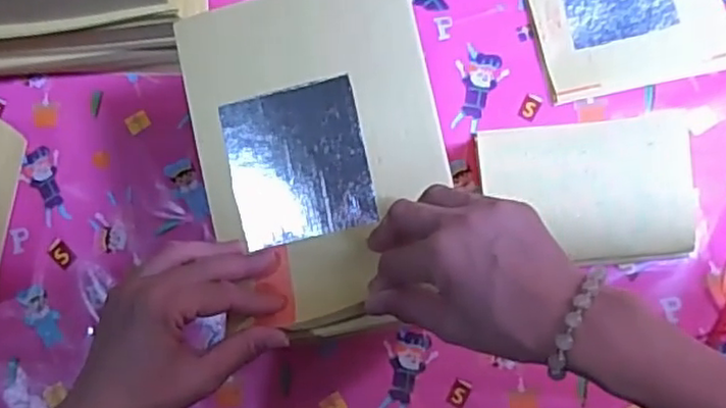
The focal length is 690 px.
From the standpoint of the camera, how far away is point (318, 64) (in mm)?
460

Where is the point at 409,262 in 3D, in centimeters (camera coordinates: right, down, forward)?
(2.5, 3.2, 37.9)

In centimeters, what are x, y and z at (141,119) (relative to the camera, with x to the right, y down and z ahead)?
(-20.6, -7.8, 62.9)

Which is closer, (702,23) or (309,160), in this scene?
(309,160)

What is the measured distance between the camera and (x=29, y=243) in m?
0.614

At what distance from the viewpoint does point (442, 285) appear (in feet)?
1.190

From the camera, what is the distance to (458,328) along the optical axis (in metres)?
0.375

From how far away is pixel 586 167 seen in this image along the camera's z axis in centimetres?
57.2

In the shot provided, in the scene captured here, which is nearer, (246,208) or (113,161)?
(246,208)

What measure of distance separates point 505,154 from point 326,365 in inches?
9.23

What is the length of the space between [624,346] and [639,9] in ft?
1.325

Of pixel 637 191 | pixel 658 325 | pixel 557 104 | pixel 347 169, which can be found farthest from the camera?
pixel 557 104

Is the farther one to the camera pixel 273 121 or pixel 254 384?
pixel 254 384

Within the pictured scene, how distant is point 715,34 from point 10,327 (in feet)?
2.228

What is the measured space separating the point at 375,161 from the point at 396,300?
3.86 inches

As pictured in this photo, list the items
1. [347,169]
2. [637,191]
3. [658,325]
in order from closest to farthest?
[658,325]
[347,169]
[637,191]

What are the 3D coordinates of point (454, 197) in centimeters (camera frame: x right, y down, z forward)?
(5.1, -0.3, 39.2)

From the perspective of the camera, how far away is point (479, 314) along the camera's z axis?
355 mm

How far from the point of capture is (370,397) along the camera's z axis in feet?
1.928

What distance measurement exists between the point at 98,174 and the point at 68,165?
30 mm

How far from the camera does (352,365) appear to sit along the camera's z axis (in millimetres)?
596

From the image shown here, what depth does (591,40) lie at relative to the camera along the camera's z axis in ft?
2.086

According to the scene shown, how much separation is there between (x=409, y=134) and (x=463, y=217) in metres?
0.106
